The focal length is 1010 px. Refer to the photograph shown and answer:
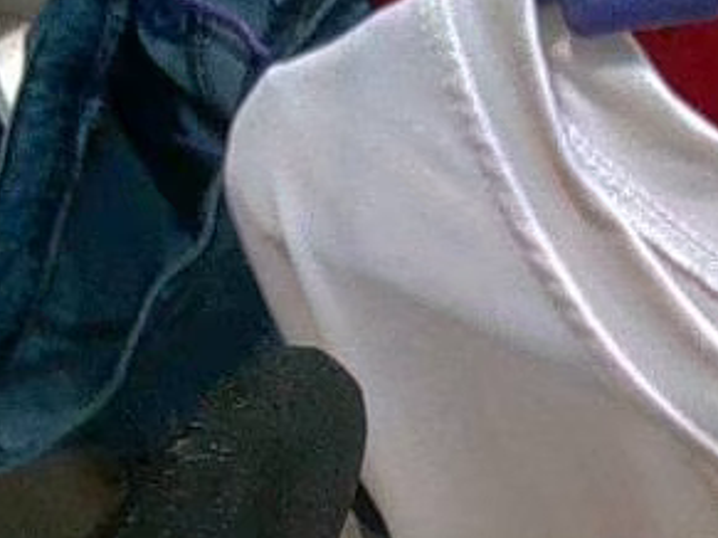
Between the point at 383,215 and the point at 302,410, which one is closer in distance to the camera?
the point at 302,410

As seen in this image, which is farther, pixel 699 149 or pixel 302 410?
pixel 699 149

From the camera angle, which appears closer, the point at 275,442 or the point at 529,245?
the point at 275,442

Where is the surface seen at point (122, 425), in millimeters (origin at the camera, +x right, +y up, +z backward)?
(-107, -73, -478)

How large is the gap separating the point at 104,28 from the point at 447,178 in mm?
335

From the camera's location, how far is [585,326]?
16.5 cm

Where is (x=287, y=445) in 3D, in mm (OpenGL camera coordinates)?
(-6, -14, -83)

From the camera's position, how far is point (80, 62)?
47.7 cm

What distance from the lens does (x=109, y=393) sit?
455mm

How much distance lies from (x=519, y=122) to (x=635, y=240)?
30 mm

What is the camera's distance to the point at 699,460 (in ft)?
0.488

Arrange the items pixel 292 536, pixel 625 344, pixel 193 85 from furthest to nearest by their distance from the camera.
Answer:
pixel 193 85
pixel 625 344
pixel 292 536

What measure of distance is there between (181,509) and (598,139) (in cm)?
11.9

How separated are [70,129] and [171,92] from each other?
0.048 meters

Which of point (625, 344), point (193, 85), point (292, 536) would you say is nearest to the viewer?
point (292, 536)

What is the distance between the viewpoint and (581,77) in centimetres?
17.4

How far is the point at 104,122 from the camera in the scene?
1.627 feet

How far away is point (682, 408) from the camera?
0.149 meters

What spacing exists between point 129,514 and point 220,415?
0.016m

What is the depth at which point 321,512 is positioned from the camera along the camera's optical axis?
8.9 cm

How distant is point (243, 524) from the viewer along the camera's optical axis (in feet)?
0.237

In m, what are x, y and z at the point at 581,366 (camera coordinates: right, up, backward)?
(0.038, -0.017, -0.166)
